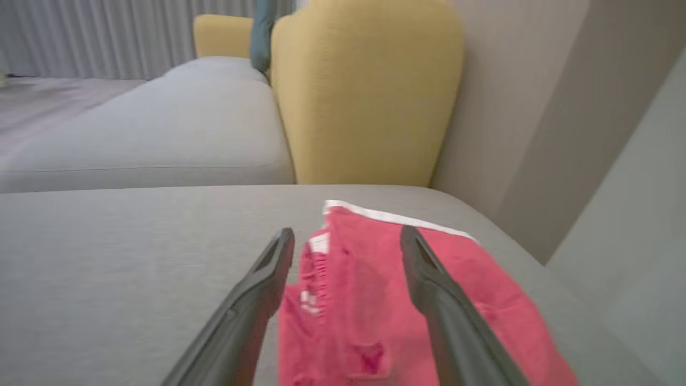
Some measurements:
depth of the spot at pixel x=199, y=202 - 33.1 centimeters
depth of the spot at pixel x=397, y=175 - 57.8 centimeters
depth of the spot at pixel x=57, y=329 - 17.3 centimeters
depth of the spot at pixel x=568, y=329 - 24.5 centimeters
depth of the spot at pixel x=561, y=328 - 24.5 centimeters
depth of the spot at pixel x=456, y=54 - 47.6 centimeters
